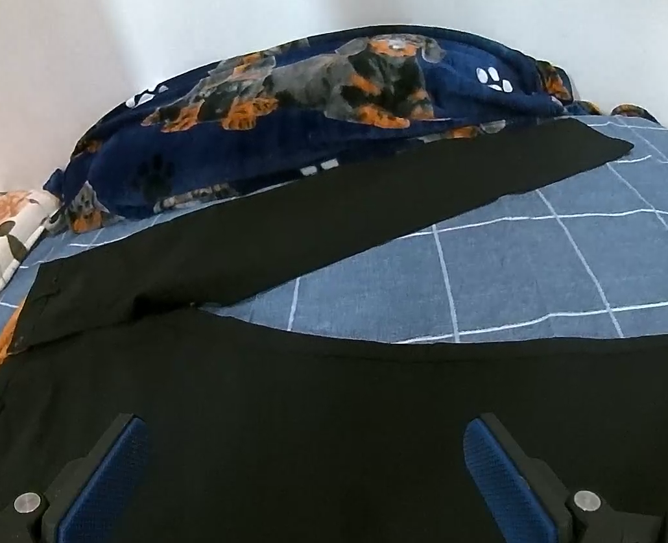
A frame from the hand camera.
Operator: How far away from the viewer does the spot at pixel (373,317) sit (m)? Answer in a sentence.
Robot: From the viewpoint of this photo, the spot at pixel (373,317) is 0.299 meters away.
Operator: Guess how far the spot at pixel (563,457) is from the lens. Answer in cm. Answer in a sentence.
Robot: The spot at pixel (563,457) sits 17.8 centimeters from the camera.
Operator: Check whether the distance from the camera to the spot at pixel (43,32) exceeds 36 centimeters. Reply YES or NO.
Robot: YES.
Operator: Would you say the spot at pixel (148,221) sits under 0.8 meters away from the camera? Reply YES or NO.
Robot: YES.
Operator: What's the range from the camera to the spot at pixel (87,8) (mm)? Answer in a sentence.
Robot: The distance from the camera to the spot at pixel (87,8) is 508 millimeters.
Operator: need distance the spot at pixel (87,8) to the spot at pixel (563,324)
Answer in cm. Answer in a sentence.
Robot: In the real scene, the spot at pixel (87,8) and the spot at pixel (563,324) are separated by 84.3 centimeters, point to point.
